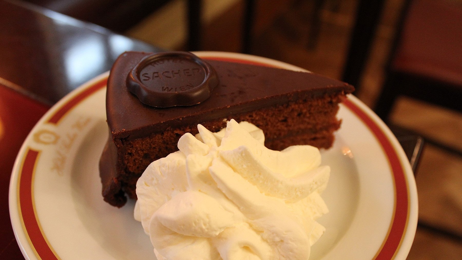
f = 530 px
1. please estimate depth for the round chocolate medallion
8.7 inches
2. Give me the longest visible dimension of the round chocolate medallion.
1.5 inches
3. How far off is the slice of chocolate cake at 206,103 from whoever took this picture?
8.6 inches
